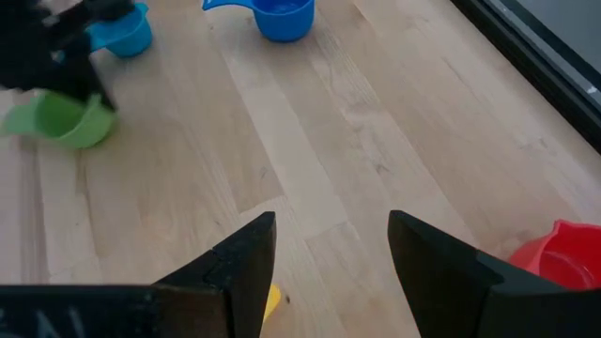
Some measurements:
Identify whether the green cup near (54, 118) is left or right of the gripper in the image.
left

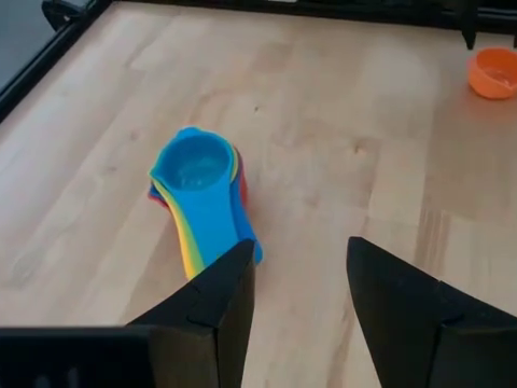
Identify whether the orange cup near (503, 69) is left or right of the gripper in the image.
right

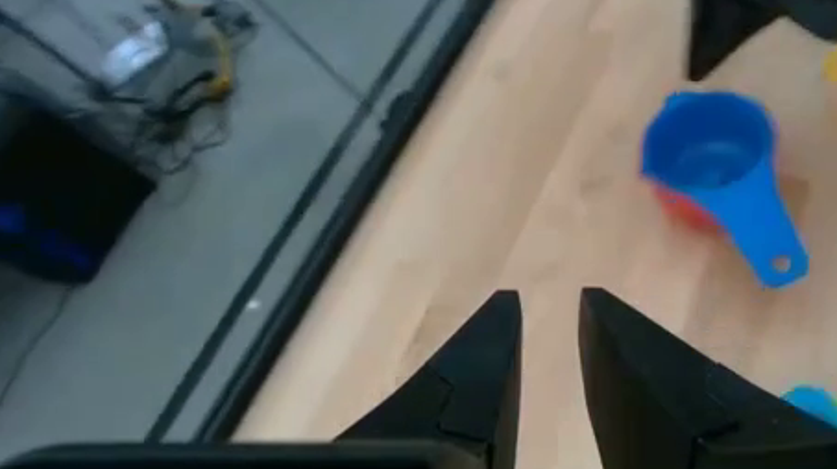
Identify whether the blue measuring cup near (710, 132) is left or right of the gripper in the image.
right

